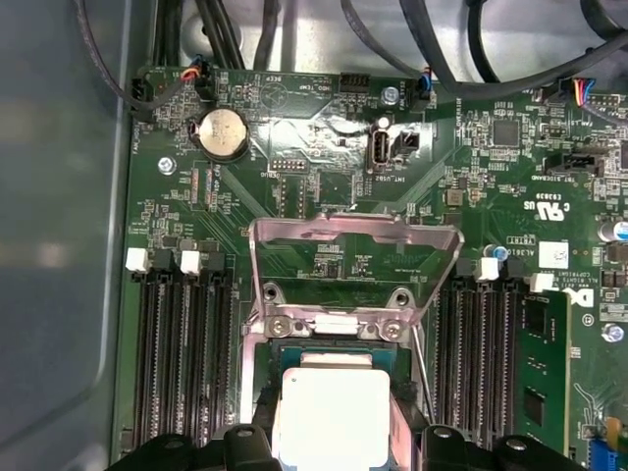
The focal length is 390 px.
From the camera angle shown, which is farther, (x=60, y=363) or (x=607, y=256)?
(x=607, y=256)

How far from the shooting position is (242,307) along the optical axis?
0.163 meters

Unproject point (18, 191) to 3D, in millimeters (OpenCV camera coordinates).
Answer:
(-81, -14, 106)

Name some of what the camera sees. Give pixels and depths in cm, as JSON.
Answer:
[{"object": "cpu", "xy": [333, 412], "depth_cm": 14.8}, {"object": "socket", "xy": [336, 325], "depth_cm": 15.8}]

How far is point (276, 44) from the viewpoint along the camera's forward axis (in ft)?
0.604

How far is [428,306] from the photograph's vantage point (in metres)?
0.166

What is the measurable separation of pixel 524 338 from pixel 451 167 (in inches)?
3.03

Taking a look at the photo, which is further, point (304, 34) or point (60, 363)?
point (304, 34)

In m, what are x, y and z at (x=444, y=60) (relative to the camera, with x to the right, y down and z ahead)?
(0.047, -0.065, 0.138)

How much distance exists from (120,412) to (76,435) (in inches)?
0.81

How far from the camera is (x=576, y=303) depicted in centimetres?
16.8

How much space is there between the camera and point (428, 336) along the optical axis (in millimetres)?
164

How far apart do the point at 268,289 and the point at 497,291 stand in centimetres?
9.6

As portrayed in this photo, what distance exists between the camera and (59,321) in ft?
0.417

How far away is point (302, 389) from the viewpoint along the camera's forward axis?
14.9 centimetres

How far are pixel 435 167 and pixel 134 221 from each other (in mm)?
131

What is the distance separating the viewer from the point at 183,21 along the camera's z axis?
186 mm
